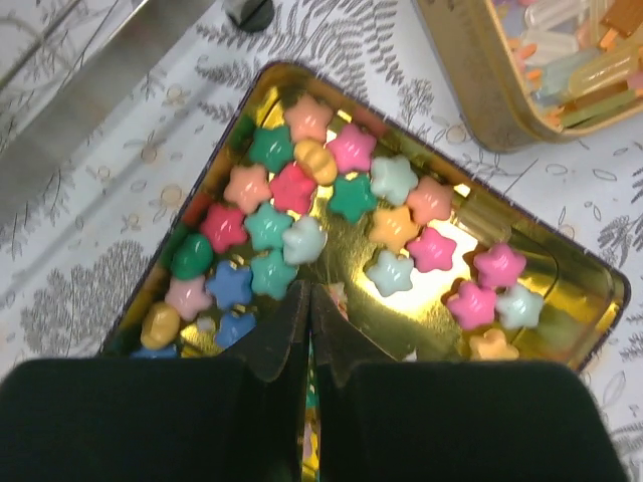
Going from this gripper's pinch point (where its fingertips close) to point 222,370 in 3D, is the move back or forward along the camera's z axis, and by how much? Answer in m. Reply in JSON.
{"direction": "back", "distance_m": 0.117}

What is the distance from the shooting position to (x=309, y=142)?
18.0 cm

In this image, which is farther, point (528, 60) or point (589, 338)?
point (528, 60)

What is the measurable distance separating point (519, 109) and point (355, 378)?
0.487 ft

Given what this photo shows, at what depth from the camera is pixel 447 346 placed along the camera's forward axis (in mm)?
202

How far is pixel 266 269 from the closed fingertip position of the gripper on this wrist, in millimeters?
46

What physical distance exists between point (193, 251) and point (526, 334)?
168 mm

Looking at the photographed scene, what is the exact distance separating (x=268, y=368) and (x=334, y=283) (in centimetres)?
12.7

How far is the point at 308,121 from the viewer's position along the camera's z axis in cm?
18.3

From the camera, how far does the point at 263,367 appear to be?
73mm

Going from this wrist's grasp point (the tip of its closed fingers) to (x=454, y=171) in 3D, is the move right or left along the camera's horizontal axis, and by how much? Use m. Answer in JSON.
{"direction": "right", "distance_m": 0.063}

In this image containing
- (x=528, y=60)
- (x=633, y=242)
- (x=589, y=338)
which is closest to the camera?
(x=589, y=338)

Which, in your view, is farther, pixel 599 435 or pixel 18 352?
pixel 18 352

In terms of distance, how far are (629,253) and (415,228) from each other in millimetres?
118

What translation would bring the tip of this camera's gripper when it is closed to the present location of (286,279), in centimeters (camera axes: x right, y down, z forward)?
(-1.2, -0.1, 4.2)

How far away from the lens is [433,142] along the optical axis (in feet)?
0.650

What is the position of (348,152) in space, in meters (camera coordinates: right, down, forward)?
(0.016, -0.042, 0.181)

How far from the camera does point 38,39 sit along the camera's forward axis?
7.80 inches

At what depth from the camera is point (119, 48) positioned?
0.130 meters

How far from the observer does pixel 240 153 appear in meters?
0.186

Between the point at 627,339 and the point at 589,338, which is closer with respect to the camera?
the point at 589,338

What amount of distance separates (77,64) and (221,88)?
2.93 inches

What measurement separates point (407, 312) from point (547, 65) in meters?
0.133

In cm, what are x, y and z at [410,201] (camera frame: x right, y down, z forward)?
(4.5, -2.0, 18.5)

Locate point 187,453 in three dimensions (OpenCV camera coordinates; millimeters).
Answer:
(-9, 15, 29)

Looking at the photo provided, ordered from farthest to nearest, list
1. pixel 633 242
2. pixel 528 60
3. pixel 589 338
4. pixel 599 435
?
pixel 633 242 → pixel 528 60 → pixel 589 338 → pixel 599 435

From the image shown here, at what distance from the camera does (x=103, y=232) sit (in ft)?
0.685
